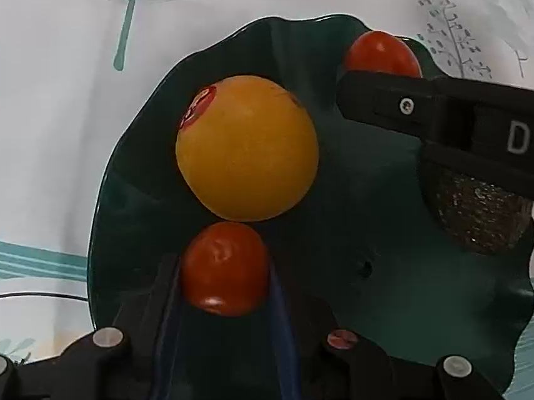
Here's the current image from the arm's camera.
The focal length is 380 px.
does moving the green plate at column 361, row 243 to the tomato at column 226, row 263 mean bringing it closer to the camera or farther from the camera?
Closer
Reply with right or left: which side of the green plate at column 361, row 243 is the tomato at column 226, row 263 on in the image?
Left
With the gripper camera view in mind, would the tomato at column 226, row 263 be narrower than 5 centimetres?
Yes
